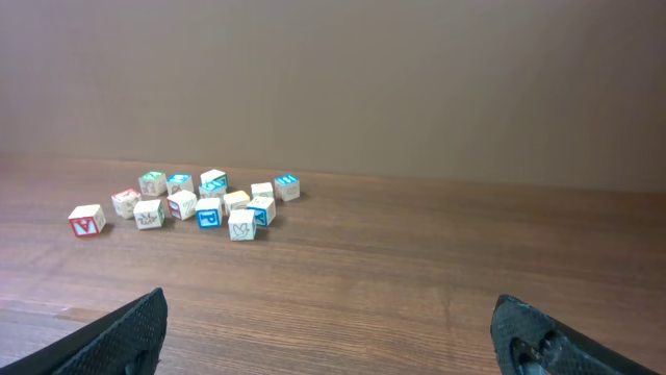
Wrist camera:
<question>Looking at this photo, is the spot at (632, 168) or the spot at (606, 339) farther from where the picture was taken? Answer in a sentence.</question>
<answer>I'd go with the spot at (632, 168).</answer>
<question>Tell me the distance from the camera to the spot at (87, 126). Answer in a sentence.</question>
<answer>The depth is 66.9 centimetres.</answer>
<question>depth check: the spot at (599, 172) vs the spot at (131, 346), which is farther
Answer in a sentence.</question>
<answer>The spot at (599, 172) sits farther back.</answer>
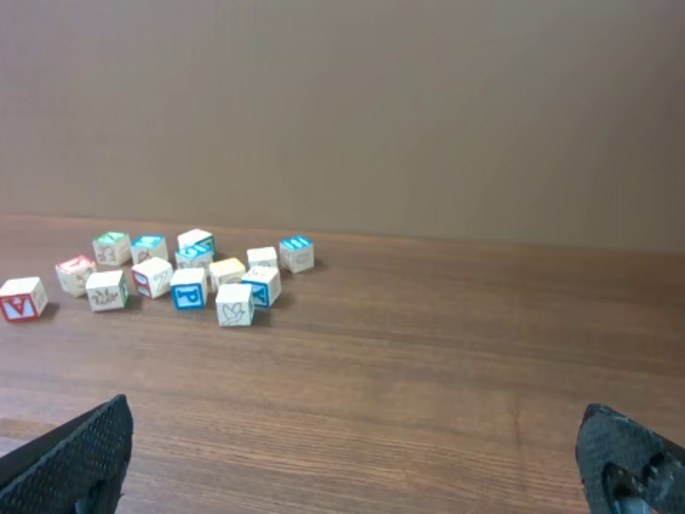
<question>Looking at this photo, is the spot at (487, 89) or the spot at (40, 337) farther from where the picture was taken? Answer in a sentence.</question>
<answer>I'd go with the spot at (487, 89).</answer>
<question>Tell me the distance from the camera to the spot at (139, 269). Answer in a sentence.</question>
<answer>The depth is 48.6 centimetres.</answer>
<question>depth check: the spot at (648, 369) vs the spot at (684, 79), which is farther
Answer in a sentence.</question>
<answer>The spot at (684, 79) sits farther back.</answer>
